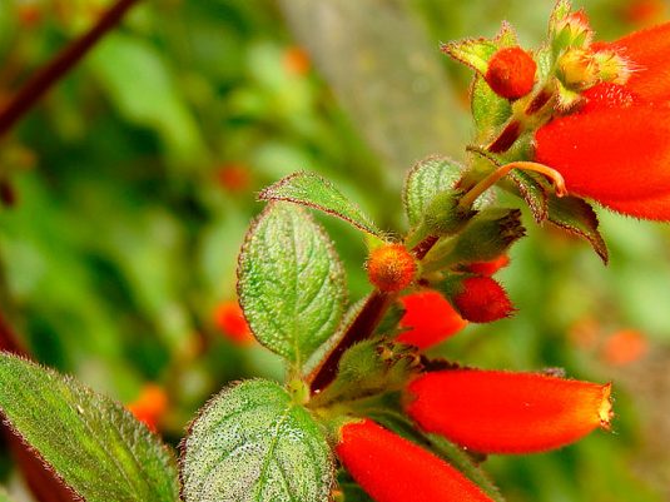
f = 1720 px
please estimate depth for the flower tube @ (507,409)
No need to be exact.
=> 20 cm
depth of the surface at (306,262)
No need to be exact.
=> 21 cm
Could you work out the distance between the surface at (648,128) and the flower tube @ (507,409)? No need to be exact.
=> 4 cm
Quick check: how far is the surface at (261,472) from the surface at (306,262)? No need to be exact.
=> 3 cm
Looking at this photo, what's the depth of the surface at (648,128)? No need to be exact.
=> 19 cm
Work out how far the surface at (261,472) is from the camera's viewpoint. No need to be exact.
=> 18 cm
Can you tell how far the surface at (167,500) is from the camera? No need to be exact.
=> 20 cm
